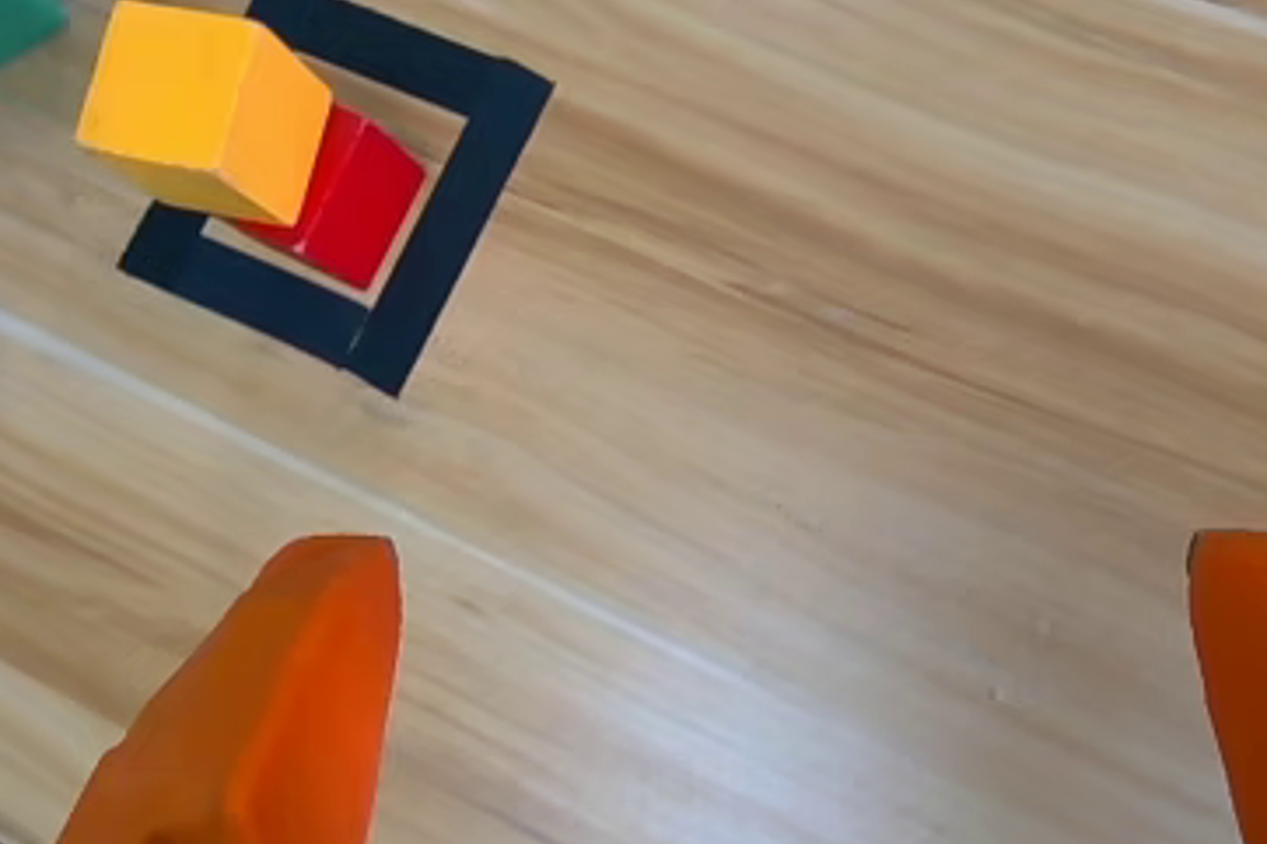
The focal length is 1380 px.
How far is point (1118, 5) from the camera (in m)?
0.373
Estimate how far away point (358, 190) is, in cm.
37.3
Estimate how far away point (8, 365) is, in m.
0.415
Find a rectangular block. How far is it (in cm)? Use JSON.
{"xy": [365, 180], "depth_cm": 37.2}
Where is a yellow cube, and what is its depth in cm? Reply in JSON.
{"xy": [201, 106], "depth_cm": 32.5}
